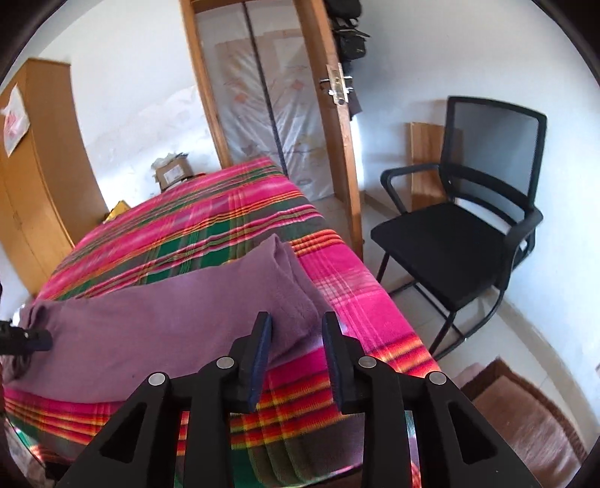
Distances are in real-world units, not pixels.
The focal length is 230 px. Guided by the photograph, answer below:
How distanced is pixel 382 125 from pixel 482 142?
785mm

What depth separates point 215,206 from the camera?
0.385m

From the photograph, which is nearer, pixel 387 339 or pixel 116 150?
pixel 387 339

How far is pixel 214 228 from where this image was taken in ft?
1.029

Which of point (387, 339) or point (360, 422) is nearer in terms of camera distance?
point (360, 422)

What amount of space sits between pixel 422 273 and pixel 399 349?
21.96 inches

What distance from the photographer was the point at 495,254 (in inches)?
22.21

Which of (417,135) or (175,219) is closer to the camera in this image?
(175,219)

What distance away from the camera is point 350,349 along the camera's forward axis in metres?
0.085

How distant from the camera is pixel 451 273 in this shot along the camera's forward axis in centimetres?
56.8

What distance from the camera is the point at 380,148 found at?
1349mm

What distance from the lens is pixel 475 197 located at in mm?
722

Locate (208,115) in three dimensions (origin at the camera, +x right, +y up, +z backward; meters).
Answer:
(-0.574, 0.902, -1.178)

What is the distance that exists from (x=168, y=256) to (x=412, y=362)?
0.991ft

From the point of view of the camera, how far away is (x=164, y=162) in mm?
1176

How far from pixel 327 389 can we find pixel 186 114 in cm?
158.9

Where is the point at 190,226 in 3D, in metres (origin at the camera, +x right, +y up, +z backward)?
(-0.176, 0.053, -0.344)
